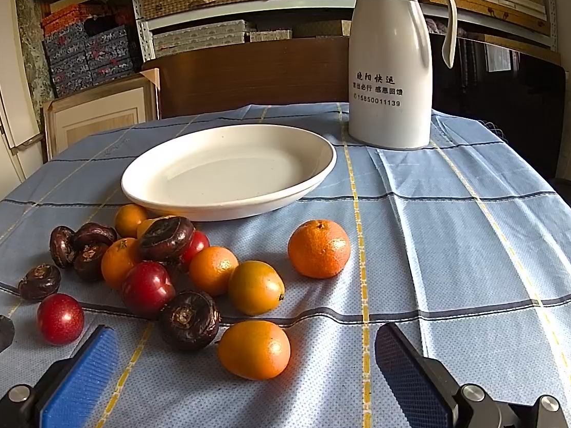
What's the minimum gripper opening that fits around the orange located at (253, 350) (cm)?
4.1 cm, roughly.
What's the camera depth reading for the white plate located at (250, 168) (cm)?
40.4 cm.
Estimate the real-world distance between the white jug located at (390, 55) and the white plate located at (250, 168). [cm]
Straight line: 26.3 cm.
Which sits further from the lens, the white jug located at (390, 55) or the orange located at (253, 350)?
The farther one is the white jug.
